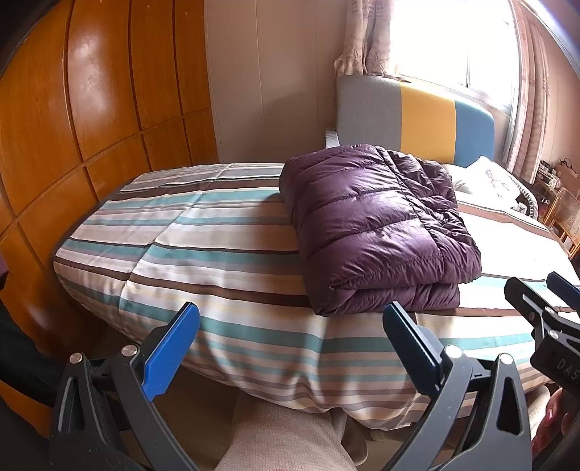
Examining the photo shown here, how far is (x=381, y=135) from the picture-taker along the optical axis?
41.38 inches

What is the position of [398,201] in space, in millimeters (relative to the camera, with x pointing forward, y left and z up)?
(259, -140, 51)

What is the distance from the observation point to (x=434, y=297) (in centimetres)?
23.1

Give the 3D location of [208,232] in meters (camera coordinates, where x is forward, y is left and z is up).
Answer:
(0.416, 0.156, 0.017)

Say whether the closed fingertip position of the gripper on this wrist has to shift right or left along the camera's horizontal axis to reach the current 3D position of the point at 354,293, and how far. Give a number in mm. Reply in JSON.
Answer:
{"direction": "right", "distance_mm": 69}

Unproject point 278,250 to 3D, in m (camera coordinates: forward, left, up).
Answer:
(0.362, 0.017, -0.014)

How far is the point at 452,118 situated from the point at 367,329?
1.378 meters

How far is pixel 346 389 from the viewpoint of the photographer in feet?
0.644

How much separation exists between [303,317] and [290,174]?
10.41 inches

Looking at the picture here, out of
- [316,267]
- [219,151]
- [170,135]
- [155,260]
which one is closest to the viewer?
[316,267]

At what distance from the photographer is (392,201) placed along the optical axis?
258mm

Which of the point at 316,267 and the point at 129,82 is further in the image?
the point at 129,82

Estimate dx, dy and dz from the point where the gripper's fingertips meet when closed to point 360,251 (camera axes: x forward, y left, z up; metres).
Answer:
(0.086, -0.072, 0.025)

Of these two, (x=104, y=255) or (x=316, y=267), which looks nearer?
(x=316, y=267)

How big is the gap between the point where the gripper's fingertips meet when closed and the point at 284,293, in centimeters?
16.2

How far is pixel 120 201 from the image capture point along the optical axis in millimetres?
610

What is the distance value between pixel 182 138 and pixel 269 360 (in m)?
1.530

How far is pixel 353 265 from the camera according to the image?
210 mm

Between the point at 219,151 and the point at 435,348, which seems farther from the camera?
the point at 219,151

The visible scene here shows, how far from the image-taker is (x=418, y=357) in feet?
0.234

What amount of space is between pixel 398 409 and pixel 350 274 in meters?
0.173

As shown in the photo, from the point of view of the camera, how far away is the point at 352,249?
0.222 metres

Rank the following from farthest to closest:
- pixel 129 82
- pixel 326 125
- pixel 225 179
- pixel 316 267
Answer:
pixel 326 125 → pixel 129 82 → pixel 225 179 → pixel 316 267

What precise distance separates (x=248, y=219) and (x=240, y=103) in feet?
4.710

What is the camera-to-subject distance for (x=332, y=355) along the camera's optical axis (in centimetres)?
22.5

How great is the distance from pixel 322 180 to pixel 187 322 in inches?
10.87

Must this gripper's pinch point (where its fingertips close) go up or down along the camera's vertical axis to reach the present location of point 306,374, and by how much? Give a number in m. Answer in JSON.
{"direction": "down", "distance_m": 0.108}
